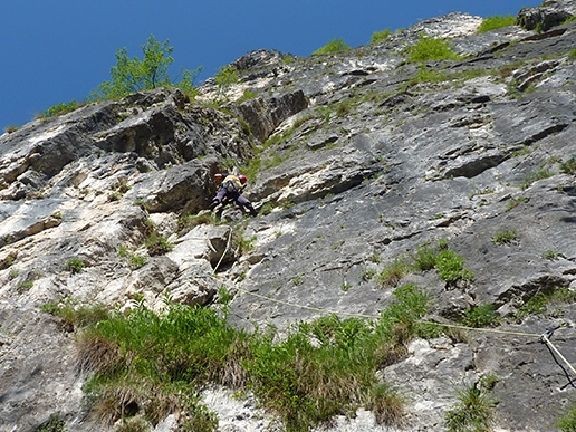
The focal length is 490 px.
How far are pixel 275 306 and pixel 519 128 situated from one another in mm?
7130

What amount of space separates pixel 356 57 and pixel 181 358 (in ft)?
75.7

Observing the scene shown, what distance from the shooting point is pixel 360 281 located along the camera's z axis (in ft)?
29.2

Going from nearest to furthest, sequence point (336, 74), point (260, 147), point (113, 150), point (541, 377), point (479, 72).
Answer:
point (541, 377), point (113, 150), point (479, 72), point (260, 147), point (336, 74)

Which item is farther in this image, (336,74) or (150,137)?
(336,74)

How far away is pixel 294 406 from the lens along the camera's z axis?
6.24 metres

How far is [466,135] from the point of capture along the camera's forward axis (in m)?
12.5

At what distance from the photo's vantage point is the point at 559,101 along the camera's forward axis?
39.8 ft

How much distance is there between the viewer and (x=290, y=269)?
10.0 metres

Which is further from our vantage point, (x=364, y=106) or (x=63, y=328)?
(x=364, y=106)

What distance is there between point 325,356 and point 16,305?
5723 millimetres

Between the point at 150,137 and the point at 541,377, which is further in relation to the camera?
the point at 150,137

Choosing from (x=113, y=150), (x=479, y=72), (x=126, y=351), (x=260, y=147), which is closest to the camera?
(x=126, y=351)

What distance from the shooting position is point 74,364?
7.21 metres

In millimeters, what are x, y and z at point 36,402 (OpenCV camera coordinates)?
(-3528, 2611, 6627)

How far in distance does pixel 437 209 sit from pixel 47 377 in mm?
7671

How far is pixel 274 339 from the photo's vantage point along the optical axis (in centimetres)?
791

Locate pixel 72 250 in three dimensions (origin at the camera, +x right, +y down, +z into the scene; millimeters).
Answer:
(-4634, 741, 10136)

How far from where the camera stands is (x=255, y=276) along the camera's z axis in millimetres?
10300

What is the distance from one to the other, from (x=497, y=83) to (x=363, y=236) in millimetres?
8320

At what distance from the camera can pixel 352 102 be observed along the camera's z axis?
19.2 m

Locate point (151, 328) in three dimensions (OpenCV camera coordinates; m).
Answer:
(-2.18, 1.79, 7.67)

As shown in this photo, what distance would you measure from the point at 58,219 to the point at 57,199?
111 centimetres
